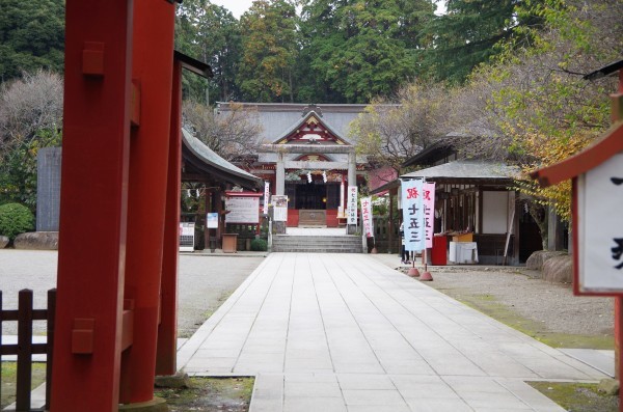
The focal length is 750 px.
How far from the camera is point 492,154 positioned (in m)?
21.9

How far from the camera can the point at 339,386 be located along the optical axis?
6.45 m

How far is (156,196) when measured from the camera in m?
5.24

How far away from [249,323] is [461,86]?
22819mm

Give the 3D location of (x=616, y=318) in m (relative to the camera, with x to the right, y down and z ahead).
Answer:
(2.53, 0.93, 6.24)

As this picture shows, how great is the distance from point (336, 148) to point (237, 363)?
30571 mm

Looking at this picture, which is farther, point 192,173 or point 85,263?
point 192,173

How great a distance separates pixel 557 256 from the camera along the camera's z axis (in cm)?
1873

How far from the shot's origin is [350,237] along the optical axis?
34.0m

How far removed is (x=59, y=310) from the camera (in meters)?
3.90

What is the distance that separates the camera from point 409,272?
19.7 metres

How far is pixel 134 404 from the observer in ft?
17.0

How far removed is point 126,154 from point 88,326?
93 cm

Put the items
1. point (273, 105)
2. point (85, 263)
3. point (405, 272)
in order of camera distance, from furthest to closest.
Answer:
point (273, 105)
point (405, 272)
point (85, 263)

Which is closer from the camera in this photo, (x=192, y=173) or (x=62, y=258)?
(x=62, y=258)

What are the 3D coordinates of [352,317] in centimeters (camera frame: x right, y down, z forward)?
(62, 167, 1127)

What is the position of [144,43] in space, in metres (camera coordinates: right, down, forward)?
(-1.19, -1.17, 5.38)

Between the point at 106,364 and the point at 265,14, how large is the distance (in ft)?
173

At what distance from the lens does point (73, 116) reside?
390cm

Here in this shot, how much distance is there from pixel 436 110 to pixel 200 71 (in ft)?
82.9

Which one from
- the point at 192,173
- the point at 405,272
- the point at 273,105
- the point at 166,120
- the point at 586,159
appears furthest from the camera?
the point at 273,105

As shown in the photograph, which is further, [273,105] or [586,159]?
[273,105]

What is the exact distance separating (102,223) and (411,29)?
4949cm
